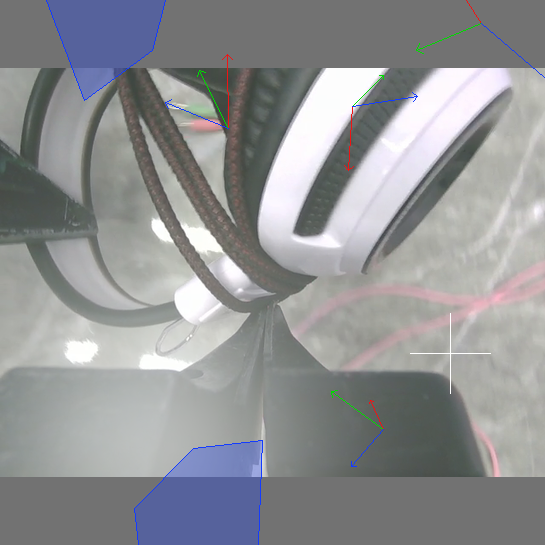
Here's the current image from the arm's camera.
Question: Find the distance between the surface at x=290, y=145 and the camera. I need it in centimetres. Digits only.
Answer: 7.5

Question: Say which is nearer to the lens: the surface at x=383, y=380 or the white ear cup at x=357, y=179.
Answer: surface at x=383, y=380

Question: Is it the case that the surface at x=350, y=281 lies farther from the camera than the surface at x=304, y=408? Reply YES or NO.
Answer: YES.

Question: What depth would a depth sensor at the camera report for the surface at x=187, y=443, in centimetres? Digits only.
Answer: 3.9

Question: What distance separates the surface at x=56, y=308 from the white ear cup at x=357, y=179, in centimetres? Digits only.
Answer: 26.6

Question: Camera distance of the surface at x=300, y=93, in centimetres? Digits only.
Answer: 7.1

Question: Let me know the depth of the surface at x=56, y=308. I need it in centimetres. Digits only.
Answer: 25.6

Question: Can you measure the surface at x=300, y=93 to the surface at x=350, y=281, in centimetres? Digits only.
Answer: 21.3

